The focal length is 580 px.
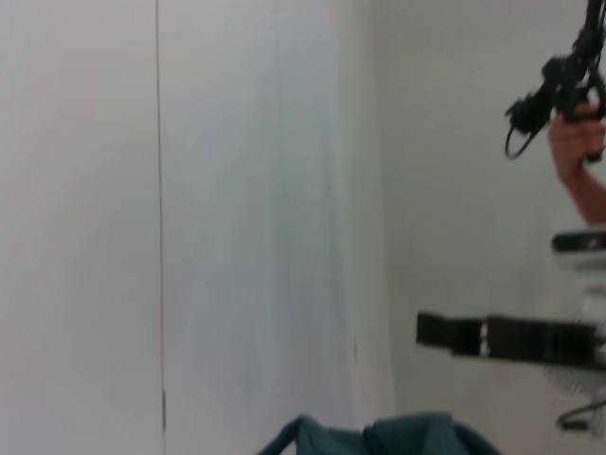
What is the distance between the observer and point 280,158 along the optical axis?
1.05 m

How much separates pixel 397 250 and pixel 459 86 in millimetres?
525

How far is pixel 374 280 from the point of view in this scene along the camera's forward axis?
1.59 metres

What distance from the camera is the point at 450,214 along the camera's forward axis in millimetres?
1691

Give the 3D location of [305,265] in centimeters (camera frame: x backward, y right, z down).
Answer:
(-111.4, 1.7, 6.8)

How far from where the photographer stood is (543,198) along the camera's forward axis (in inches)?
63.59

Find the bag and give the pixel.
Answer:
(380, 438)

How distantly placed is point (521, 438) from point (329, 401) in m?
0.69

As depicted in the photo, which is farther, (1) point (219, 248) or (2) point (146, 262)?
(1) point (219, 248)

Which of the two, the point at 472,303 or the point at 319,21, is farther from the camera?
the point at 472,303

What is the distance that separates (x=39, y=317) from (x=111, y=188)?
16.2 cm

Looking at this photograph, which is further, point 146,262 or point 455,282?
point 455,282

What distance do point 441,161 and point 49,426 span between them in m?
1.42

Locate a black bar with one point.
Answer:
(503, 336)

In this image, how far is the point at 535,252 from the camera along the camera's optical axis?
1.60 m

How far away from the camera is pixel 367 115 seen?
170.2cm

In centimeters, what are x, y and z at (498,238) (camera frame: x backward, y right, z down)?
(-163.9, 57.0, 2.2)

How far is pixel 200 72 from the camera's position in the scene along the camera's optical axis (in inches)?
32.24

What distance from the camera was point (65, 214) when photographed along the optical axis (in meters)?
0.56
